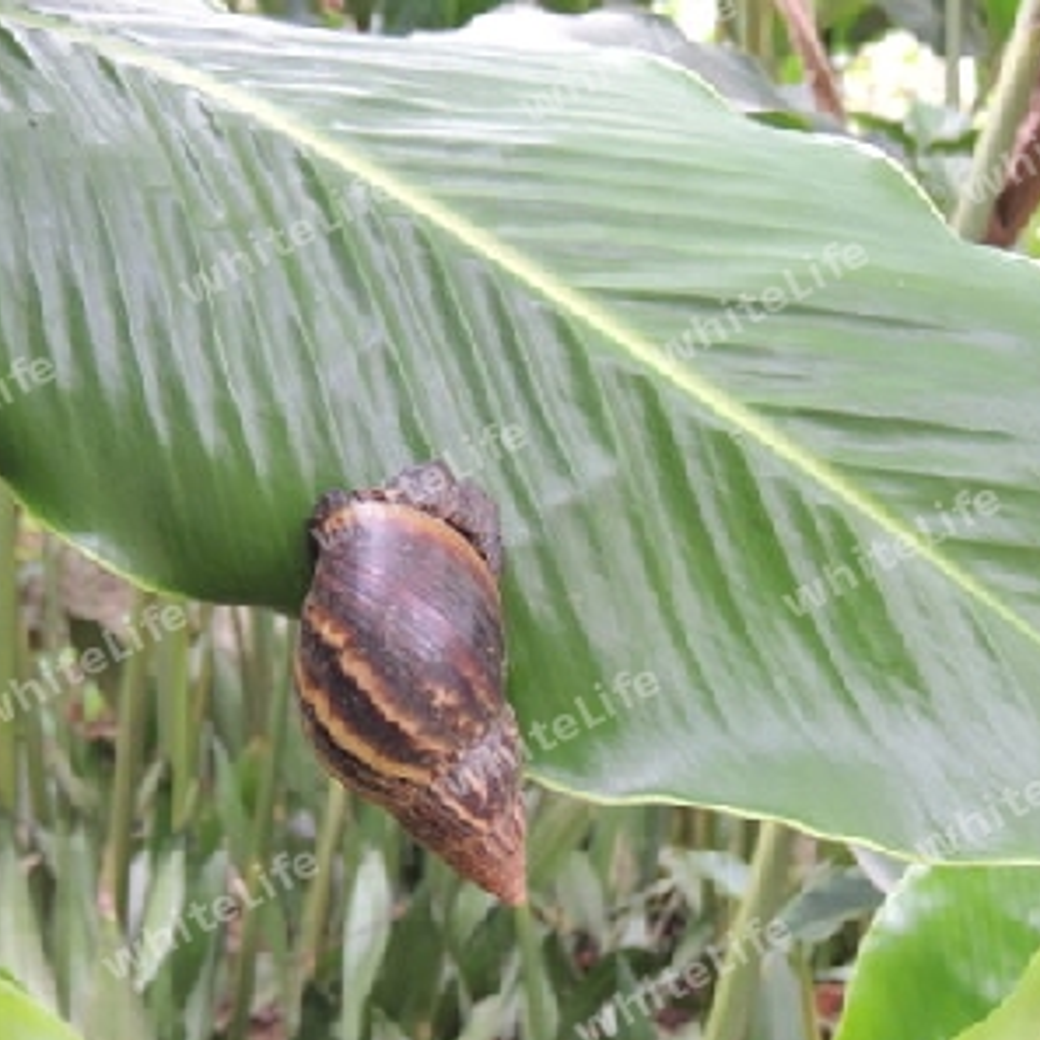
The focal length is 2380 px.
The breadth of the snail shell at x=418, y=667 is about 4.2cm.
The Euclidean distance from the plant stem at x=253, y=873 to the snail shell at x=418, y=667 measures 44.4cm.
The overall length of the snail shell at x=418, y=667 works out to 7.9cm.
